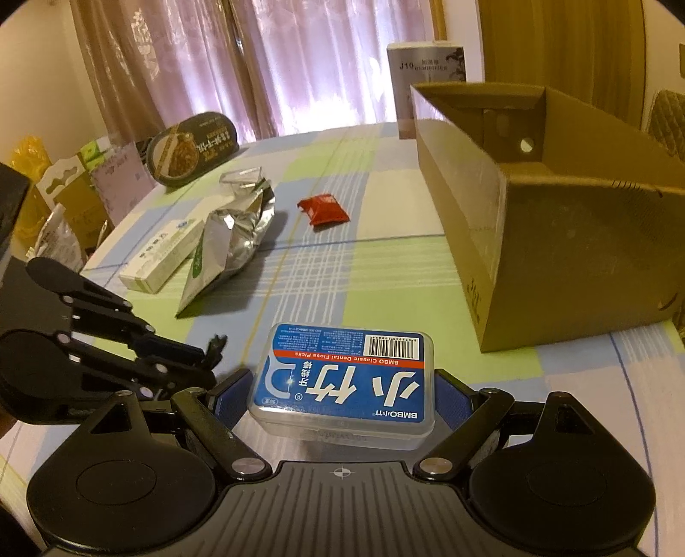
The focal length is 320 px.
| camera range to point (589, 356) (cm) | 18.3 |
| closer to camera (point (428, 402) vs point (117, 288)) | point (428, 402) |
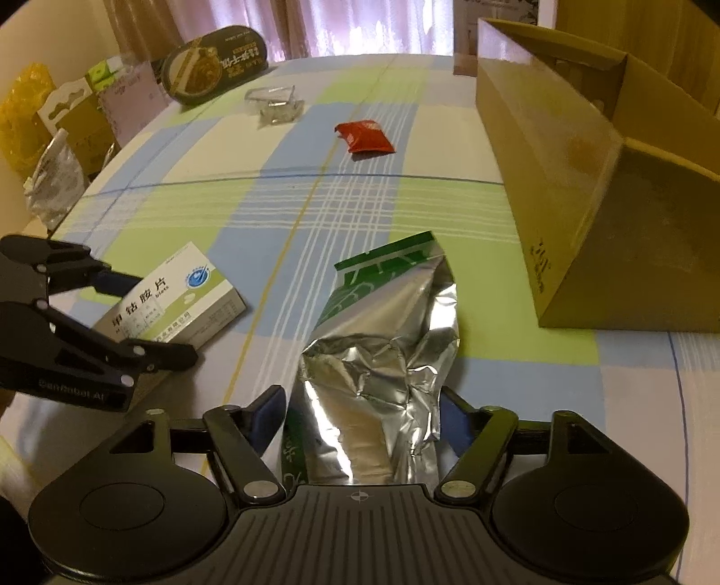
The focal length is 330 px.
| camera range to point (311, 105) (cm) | 40.0 |
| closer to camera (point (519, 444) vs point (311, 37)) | point (519, 444) |
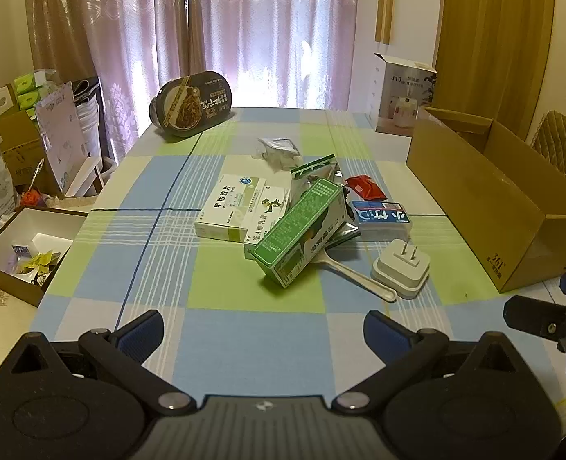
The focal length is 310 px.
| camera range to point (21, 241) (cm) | 66.2 |
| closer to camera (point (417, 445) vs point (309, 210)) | point (417, 445) |
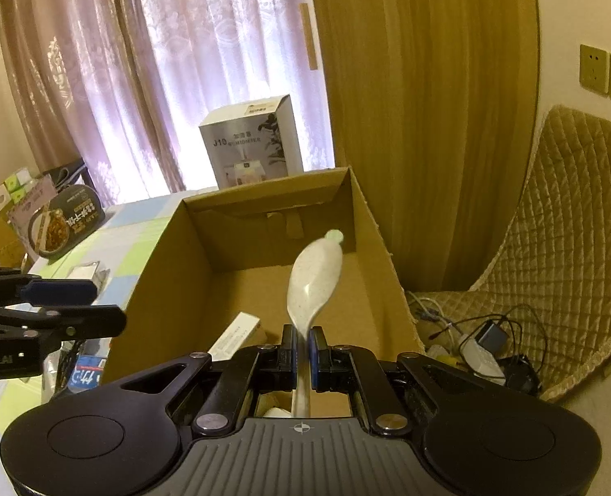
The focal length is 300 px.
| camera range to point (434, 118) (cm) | 56.4 |
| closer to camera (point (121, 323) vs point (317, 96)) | point (121, 323) |
